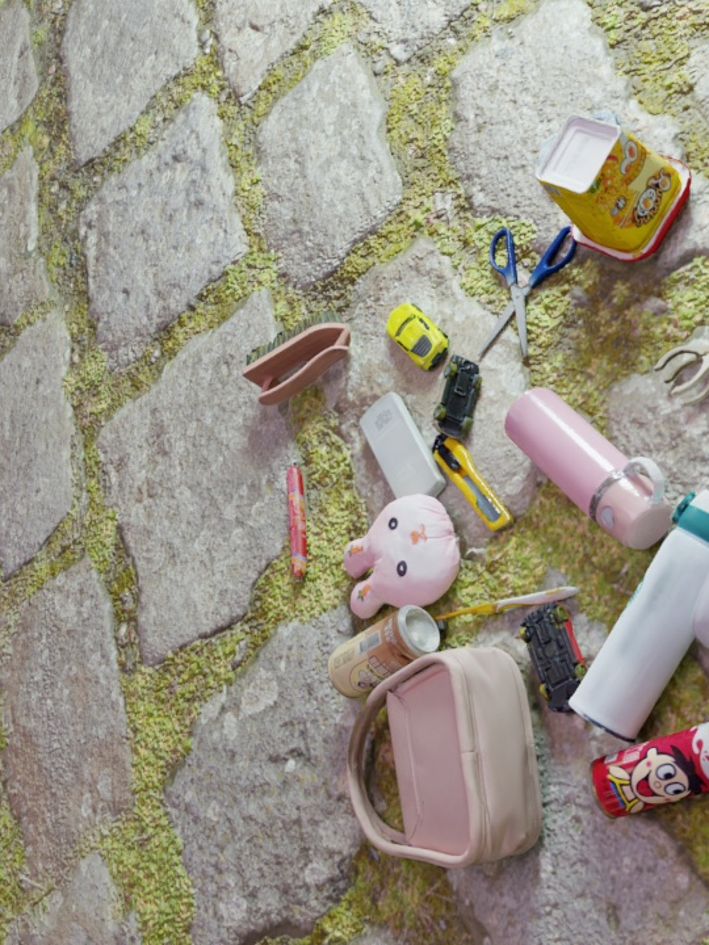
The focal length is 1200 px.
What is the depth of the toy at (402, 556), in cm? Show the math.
Opposite edges: (401, 497), (400, 607)
True size parallel to the image plane: about 11.6 cm
Size in the image = sqrt((401 - 400)^2 + (607 - 497)^2) = 110 px
Distance = focal length * true size / size in the image = 1200 * 11.6 / 110 = 126.5 cm
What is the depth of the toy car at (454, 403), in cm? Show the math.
Opposite edges: (468, 359), (448, 435)
True size parallel to the image plane: about 8.5 cm
Size in the image = sqrt((468 - 448)^2 + (435 - 359)^2) = 79 px
Distance = focal length * true size / size in the image = 1200 * 8.5 / 79 = 129.1 cm
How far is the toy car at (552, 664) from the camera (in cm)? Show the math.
Opposite edges: (533, 610), (571, 711)
True size parallel to the image plane: about 10.0 cm
Size in the image = sqrt((571 - 533)^2 + (711 - 610)^2) = 108 px
Distance = focal length * true size / size in the image = 1200 * 10.0 / 108 = 111.1 cm
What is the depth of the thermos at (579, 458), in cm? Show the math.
Opposite edges: (510, 407), (670, 527)
True size parallel to the image plane: about 19.0 cm
Size in the image = sqrt((670 - 510)^2 + (527 - 407)^2) = 200 px
Distance = focal length * true size / size in the image = 1200 * 19.0 / 200 = 114.0 cm
